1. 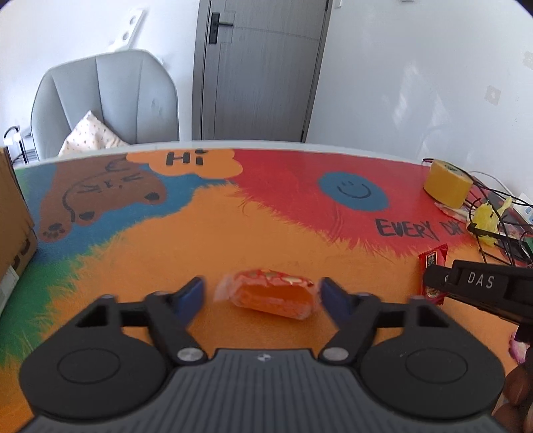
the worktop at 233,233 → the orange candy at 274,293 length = 9 centimetres.
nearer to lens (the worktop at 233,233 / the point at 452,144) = The worktop at 233,233.
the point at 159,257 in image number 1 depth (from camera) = 18 centimetres.
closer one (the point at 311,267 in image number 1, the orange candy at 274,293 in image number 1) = The orange candy at 274,293 in image number 1.
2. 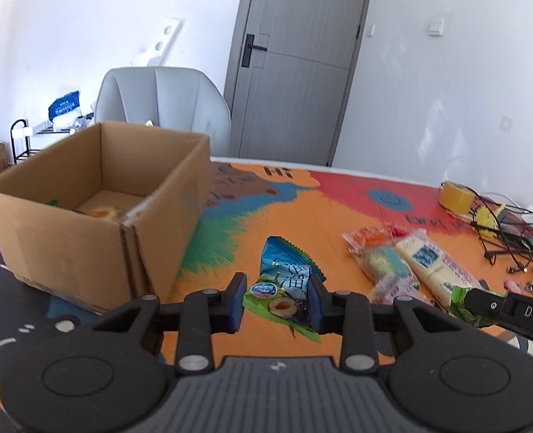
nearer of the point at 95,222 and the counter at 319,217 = The point at 95,222.
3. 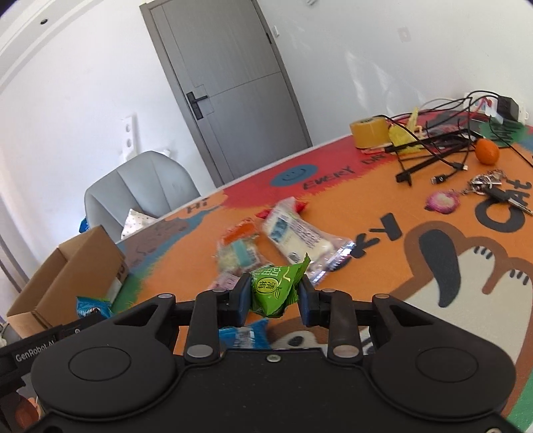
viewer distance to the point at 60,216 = 168 centimetres.
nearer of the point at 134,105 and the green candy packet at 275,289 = The green candy packet at 275,289.
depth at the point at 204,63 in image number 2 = 162 centimetres.
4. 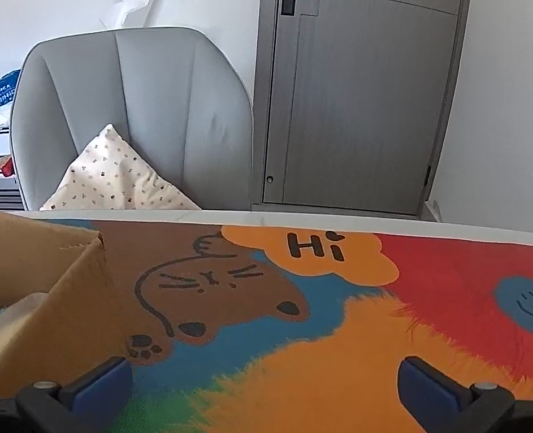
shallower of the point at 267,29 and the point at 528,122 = The point at 528,122.
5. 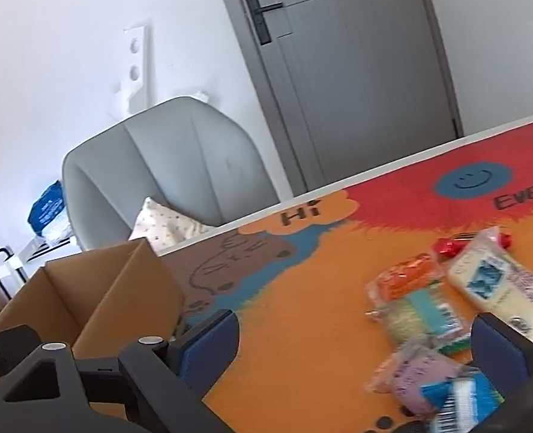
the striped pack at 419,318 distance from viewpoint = 30 centimetres.
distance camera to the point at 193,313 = 46 centimetres.
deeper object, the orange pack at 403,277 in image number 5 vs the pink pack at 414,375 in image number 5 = The orange pack.
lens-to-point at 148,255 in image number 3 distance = 41 centimetres.
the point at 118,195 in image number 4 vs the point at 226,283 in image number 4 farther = The point at 118,195 in image number 4.
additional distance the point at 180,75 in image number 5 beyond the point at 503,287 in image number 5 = 162 centimetres.
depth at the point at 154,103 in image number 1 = 64 centimetres.
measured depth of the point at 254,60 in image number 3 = 165 centimetres.
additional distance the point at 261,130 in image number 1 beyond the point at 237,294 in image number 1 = 163 centimetres.
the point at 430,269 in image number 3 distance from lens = 18 centimetres.
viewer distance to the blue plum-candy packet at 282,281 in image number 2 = 14 centimetres.
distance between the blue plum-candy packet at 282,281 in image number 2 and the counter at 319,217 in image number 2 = 27 centimetres.
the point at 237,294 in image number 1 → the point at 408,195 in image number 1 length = 30 centimetres.
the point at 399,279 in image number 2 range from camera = 25 centimetres.
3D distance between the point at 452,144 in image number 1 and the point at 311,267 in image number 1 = 78 centimetres.
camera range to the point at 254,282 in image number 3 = 12 centimetres.
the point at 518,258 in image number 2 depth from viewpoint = 38 centimetres.
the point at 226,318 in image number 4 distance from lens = 30 centimetres.
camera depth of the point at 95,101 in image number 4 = 73 centimetres.
